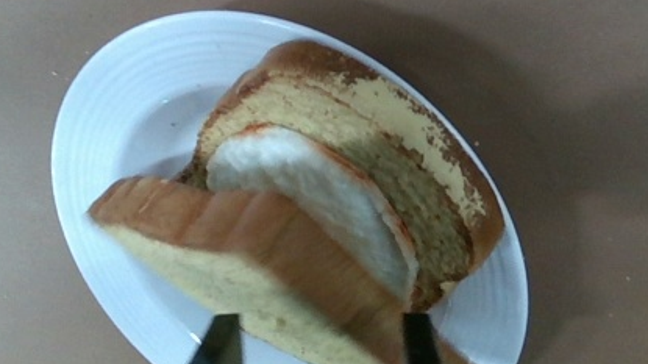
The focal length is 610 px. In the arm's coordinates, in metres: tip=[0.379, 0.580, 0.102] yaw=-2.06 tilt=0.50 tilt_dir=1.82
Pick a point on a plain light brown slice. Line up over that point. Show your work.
Plain light brown slice: at (256, 269)
Spot straight below the gripper: (325, 337)
Offset right in the image: about -0.014 m
Offset up in the image: about 0.026 m
Image right, in the arm's axes = (cos(yaw), sin(yaw)) = (cos(-2.06), sin(-2.06)) = (-0.470, -0.883)
Image up, in the arm's axes = (-sin(yaw), cos(yaw)) = (0.883, -0.470)
Move = offset right * image right + offset up * image up = -0.014 * (-0.470, -0.883) + 0.026 * (0.883, -0.470) = (0.030, 0.000) m
Goal = tip + move = (0.379, 0.580) + (0.030, 0.000) = (0.409, 0.580) m
Length of the move = sqrt(0.030^2 + 0.000^2) = 0.030 m
Lined up to begin with (within 0.02 m)? 0.030 >= 0.02, so no
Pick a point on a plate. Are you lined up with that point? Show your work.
Plate: at (108, 136)
Spot straight below the gripper: (325, 337)
Offset right in the image: about -0.126 m
Offset up in the image: about 0.012 m
Image right, in the arm's axes = (cos(yaw), sin(yaw)) = (cos(-2.06), sin(-2.06)) = (-0.470, -0.883)
Image up, in the arm's axes = (-sin(yaw), cos(yaw)) = (0.883, -0.470)
Move = offset right * image right + offset up * image up = -0.126 * (-0.470, -0.883) + 0.012 * (0.883, -0.470) = (0.070, 0.106) m
Goal = tip + move = (0.379, 0.580) + (0.070, 0.106) = (0.449, 0.686) m
Length of the move = sqrt(0.070^2 + 0.106^2) = 0.127 m
Lined up (within 0.02 m)? 0.127 >= 0.02, so no
